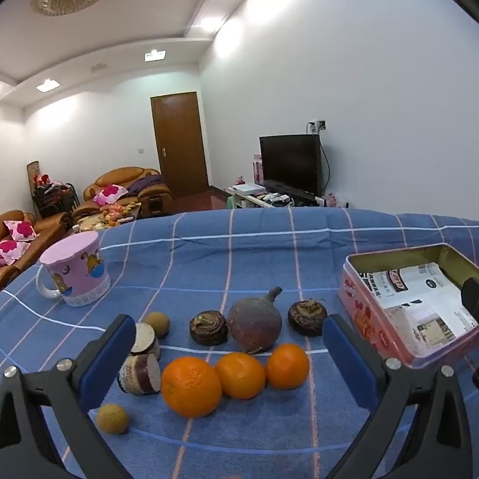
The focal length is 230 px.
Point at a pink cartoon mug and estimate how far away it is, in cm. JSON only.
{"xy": [73, 261], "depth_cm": 24.7}
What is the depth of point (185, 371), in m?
0.133
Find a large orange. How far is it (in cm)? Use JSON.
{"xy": [190, 383], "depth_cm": 12.7}
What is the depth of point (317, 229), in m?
0.301
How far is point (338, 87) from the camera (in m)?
1.069
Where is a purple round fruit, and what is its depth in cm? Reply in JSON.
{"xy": [254, 321], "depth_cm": 17.4}
